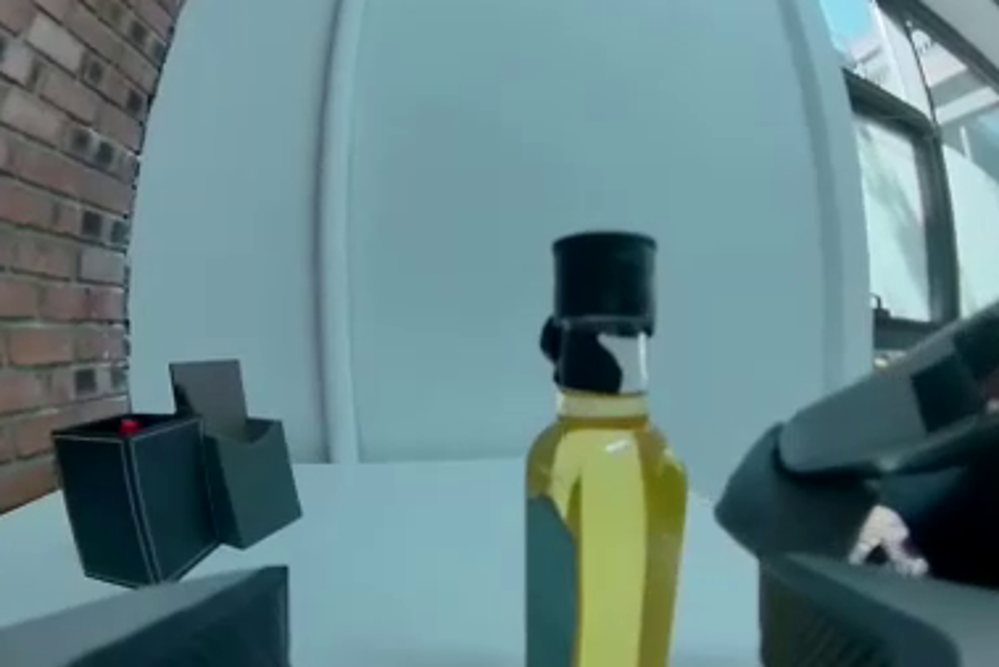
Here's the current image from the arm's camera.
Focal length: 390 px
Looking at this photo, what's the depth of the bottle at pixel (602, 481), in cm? 10.6 centimetres
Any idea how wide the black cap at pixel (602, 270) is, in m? 0.028 metres
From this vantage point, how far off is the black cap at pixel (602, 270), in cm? 11.0 centimetres
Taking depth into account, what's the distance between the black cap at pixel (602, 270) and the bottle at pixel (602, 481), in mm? 60 millimetres
